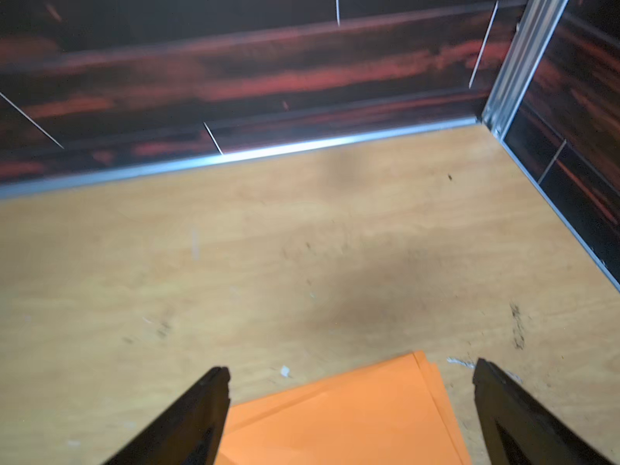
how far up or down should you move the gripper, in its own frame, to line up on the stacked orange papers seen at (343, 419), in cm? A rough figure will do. Down by 15 cm.
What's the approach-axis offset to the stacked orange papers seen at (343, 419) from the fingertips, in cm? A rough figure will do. Approximately 7 cm.
